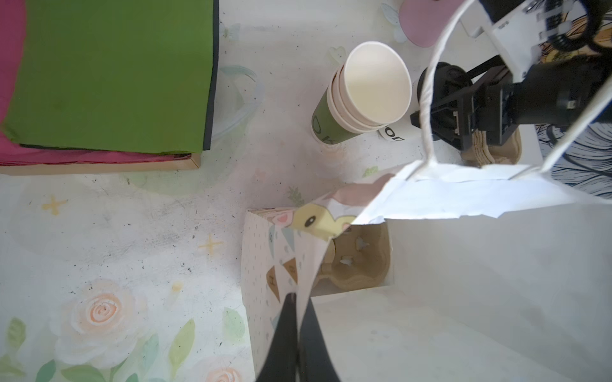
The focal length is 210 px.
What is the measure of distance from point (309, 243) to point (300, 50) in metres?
0.378

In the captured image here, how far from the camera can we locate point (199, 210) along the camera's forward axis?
0.304 meters

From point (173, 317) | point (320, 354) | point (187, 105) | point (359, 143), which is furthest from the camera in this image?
point (359, 143)

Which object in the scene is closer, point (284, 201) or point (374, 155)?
point (284, 201)

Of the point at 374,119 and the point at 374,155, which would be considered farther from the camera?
the point at 374,155

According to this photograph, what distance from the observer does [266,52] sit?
35.7cm

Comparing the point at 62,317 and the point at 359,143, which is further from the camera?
the point at 359,143

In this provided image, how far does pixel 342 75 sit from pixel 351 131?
0.213 ft

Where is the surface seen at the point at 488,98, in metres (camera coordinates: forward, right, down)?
(0.224, 0.198, -0.083)

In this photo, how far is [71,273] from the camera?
257mm

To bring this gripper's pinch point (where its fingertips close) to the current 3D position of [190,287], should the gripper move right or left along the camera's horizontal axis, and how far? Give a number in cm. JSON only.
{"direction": "left", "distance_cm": 14.5}

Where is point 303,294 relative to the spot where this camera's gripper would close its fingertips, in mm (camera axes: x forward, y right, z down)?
(-13, 3, -12)

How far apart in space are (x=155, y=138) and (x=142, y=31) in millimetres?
120

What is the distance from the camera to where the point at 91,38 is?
0.797 feet

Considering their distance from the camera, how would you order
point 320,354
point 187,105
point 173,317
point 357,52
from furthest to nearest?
point 173,317
point 187,105
point 357,52
point 320,354

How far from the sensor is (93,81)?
24.2cm

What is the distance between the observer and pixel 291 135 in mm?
354

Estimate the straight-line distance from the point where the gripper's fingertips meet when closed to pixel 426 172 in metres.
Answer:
0.080

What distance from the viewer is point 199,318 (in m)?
0.290

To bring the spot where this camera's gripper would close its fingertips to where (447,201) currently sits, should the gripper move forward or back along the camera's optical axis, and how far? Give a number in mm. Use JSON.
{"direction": "forward", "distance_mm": 17}

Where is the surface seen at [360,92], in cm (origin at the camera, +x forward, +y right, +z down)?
(23.2, 6.7, -9.3)

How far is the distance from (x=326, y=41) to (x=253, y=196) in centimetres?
29.4

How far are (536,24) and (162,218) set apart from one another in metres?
0.472

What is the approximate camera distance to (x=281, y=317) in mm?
77

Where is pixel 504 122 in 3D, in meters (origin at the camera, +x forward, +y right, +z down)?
(0.228, 0.219, -0.061)

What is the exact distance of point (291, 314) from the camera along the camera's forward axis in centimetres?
7.9
